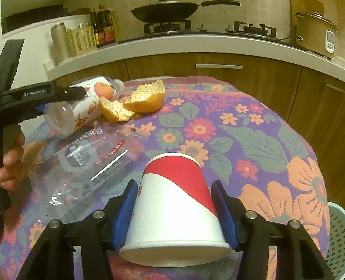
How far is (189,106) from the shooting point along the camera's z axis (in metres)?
0.28

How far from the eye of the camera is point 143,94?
0.862 feet

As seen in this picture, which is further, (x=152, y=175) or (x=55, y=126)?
(x=55, y=126)

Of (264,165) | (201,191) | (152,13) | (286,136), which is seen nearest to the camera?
(201,191)

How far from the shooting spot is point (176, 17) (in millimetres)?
545

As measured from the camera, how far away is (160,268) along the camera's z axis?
0.10 meters

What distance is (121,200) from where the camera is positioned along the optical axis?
8.8cm

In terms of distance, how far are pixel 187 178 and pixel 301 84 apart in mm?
570

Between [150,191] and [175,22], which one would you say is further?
[175,22]

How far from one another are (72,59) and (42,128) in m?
0.32

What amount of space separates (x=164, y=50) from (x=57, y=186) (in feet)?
1.40

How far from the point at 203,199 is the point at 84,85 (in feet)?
0.80

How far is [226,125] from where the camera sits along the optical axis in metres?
0.23

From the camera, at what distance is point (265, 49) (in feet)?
1.15

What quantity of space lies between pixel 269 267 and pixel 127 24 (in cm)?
119.8

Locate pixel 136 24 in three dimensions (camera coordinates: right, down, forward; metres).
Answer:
(-0.238, -0.754, 0.811)

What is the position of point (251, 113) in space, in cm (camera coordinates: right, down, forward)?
(13.5, -4.8, 24.8)

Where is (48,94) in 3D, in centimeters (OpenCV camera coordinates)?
(-13.8, -5.2, 13.0)

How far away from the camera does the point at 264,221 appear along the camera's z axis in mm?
64

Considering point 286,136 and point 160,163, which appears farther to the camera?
point 286,136

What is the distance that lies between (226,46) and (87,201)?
1.557ft

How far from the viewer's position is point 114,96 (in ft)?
0.90

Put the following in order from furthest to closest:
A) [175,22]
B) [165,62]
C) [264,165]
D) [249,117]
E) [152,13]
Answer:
[175,22] → [152,13] → [165,62] → [249,117] → [264,165]
